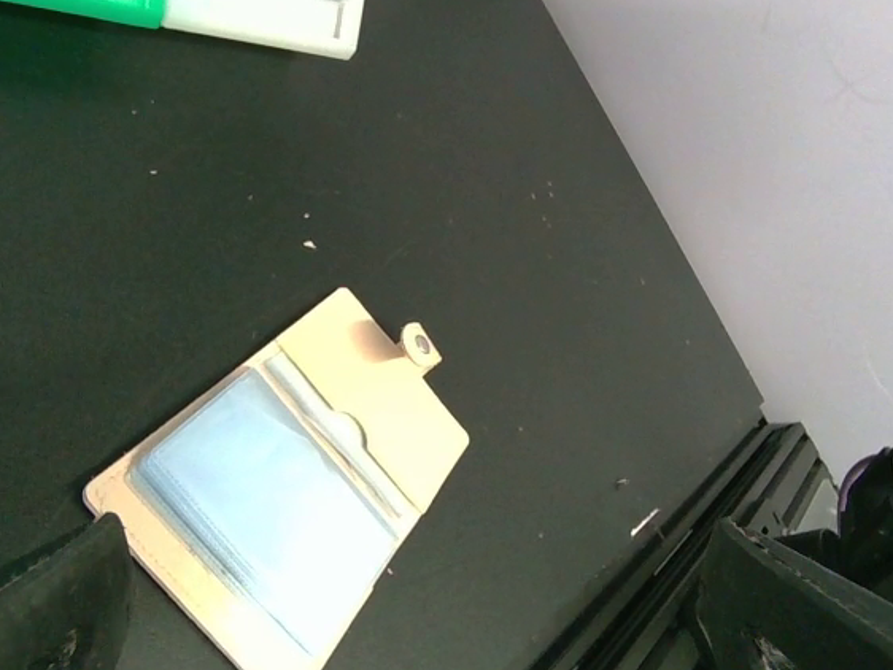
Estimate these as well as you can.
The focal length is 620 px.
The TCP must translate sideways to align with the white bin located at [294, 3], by 0.068 m to the left.
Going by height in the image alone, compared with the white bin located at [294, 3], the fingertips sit lower.
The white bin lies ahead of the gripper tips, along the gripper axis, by 0.294 m.
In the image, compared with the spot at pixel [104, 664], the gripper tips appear higher.
